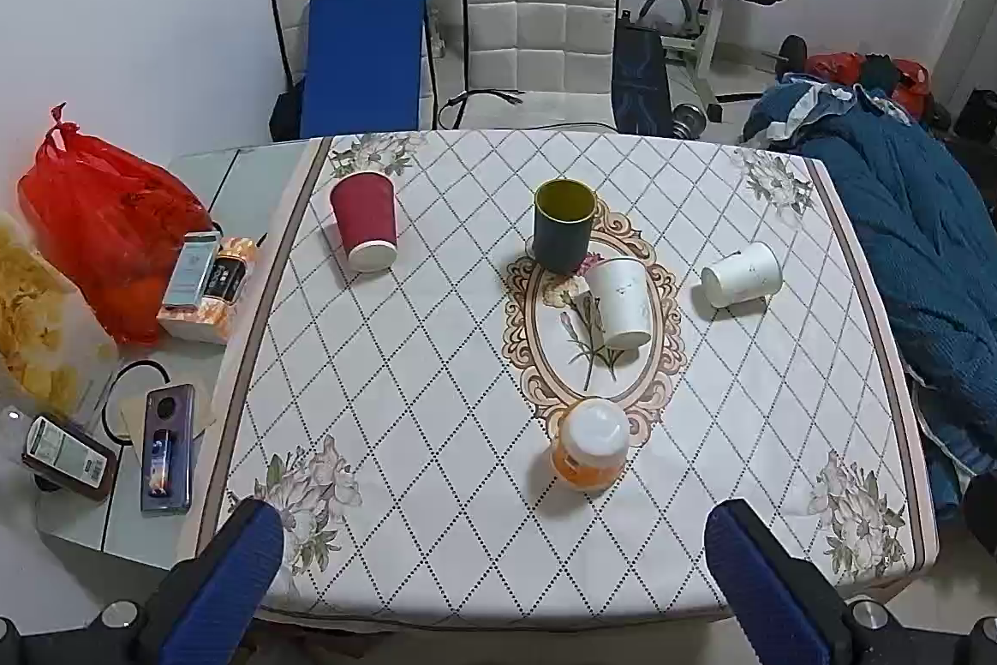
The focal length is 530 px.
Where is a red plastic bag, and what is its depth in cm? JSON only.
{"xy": [109, 218], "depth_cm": 53.9}
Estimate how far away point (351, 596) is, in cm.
47.7
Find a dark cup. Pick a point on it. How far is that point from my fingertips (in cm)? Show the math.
Where the fingertips would meet: at (489, 487), depth ≈ 13.1 cm
Dark cup: at (565, 206), depth ≈ 60.9 cm
Forward = object depth − fingertip depth = 60.9 − 13.1 = 47.8 cm
Right of the fingertips ≈ 9.0 cm
Down from the fingertips ≈ -20.6 cm
Distance = √(forward² + right² + down²) = √(47.8² + 9.0² + (-20.6)²) = 52.8 cm
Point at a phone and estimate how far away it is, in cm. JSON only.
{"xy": [166, 470], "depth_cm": 52.7}
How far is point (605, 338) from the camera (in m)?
0.58
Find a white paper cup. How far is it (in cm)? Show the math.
Location: (617, 284)
Opposite edges: (611, 258), (636, 348)
Size in pixels = √((636 − 611)² + (348 − 258)²) = 93 px
Real size ≈ 10.5 cm
Distance = focal length × real size ÷ size in pixels = 530 × 10.5 ÷ 93 = 59.8 cm
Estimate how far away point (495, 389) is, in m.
0.59
